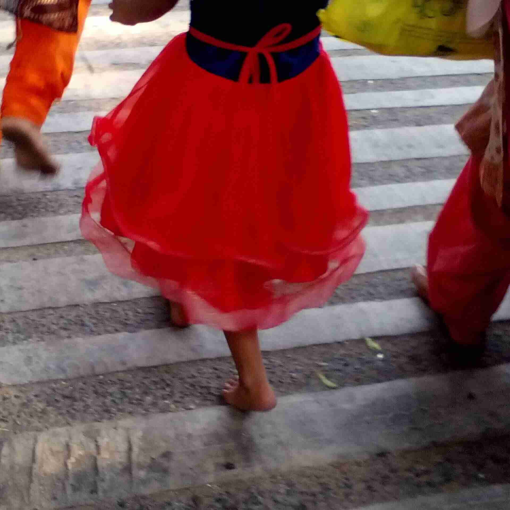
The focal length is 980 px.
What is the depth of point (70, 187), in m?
2.640
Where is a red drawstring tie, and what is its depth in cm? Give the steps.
Location: (260, 49)
Edge pixels: (189, 33), (319, 33)
Size in the image = 319 - 189 = 130 px
True size ≈ 23.2 cm
Distance from the camera = focal length × true size / size in the image = 980 × 23.2 / 130 = 174.9 cm
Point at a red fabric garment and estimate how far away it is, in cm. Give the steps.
Location: (228, 192)
Edge pixels: (95, 124), (358, 259)
Size in the image = √((358 - 95)² + (259 - 124)²) = 296 px
True size ≈ 55.8 cm
Distance from the camera = focal length × true size / size in the image = 980 × 55.8 / 296 = 184.7 cm
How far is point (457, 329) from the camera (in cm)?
221.6
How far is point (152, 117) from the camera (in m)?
1.855
